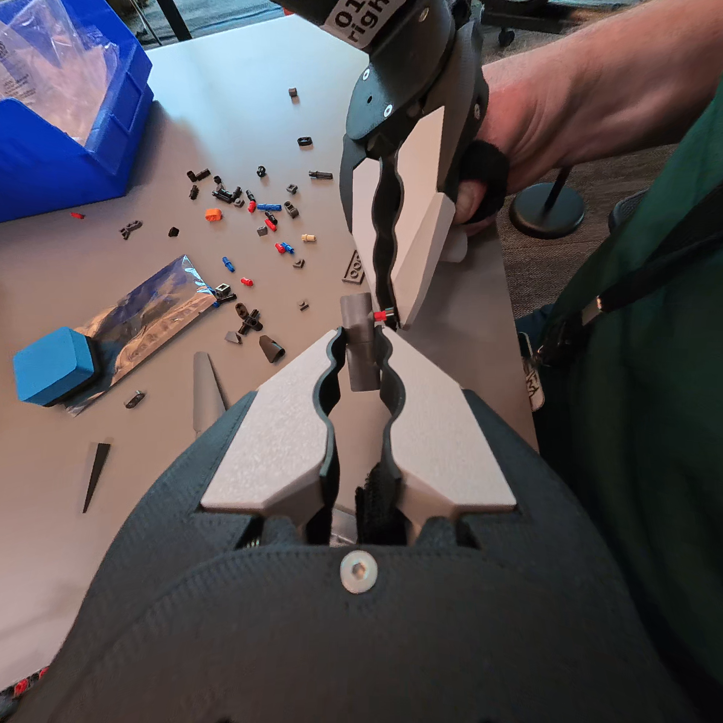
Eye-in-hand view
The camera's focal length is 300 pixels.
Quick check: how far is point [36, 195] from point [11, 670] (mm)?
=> 422 mm
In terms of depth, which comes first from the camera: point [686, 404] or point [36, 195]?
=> Point [686, 404]
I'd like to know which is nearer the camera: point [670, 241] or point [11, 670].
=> Point [670, 241]
